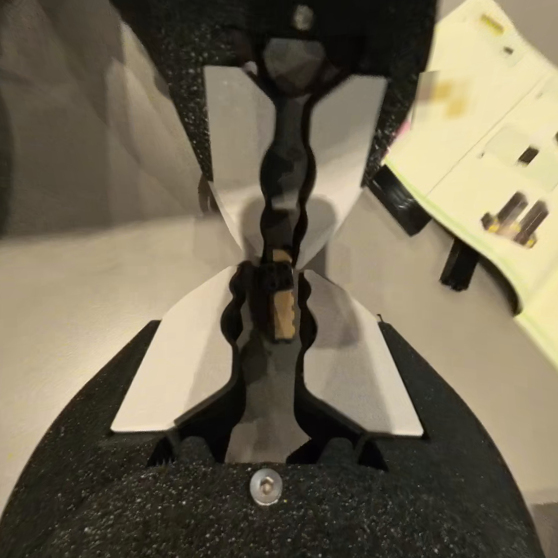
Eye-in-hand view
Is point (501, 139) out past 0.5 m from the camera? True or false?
False
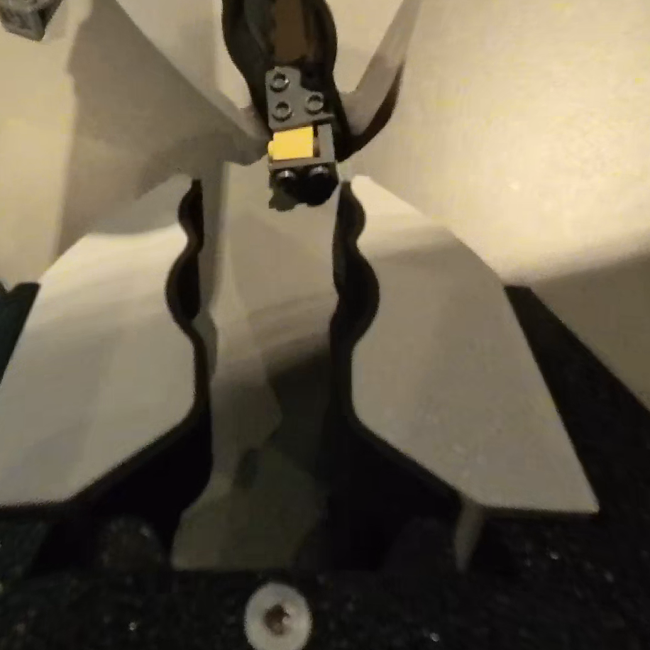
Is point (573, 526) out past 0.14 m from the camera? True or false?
False
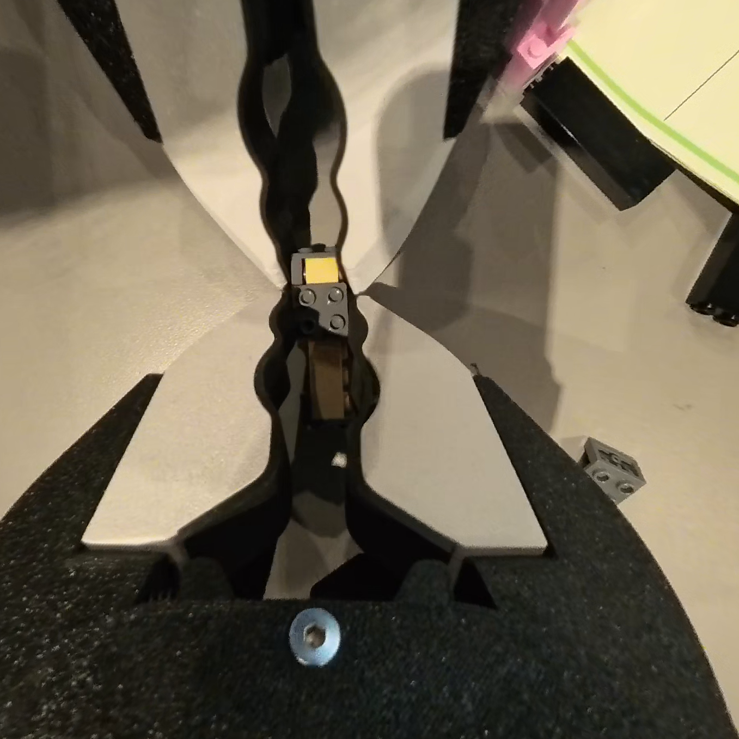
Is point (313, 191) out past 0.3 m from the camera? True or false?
False
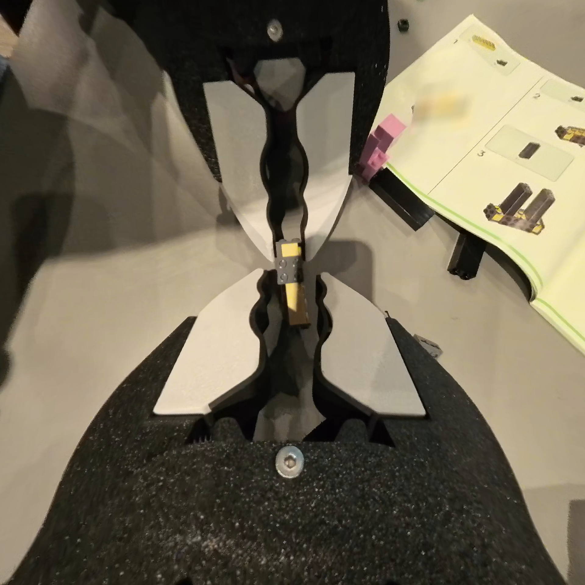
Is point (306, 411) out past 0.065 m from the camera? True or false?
True
